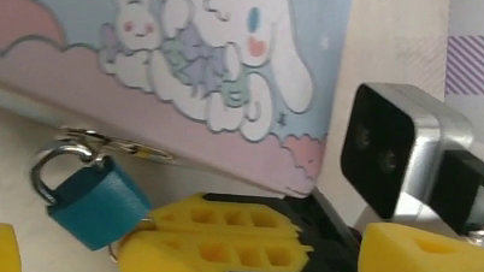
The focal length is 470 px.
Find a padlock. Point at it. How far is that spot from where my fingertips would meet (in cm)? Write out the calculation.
Where the fingertips would meet: at (189, 248), depth ≈ 9.3 cm
Padlock: at (100, 204), depth ≈ 14.1 cm
Forward = object depth - fingertip depth = 14.1 - 9.3 = 4.8 cm
Right of the fingertips ≈ -2.6 cm
Down from the fingertips ≈ 0.5 cm
Distance = √(forward² + right² + down²) = √(4.8² + (-2.6)² + 0.5²) = 5.5 cm
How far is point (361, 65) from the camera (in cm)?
40.9
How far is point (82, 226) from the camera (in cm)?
14.3
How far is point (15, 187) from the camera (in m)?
0.166
